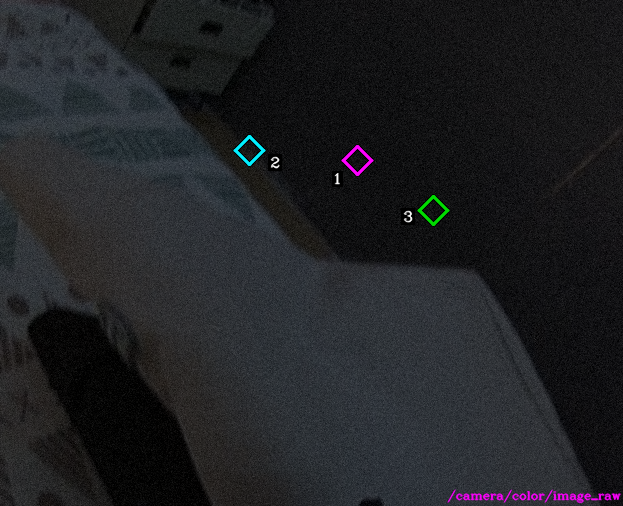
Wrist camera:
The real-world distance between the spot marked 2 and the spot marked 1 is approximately 0.39 metres.
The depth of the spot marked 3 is 1.25 metres.
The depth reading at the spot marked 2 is 1.56 metres.
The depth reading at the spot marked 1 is 1.36 metres.
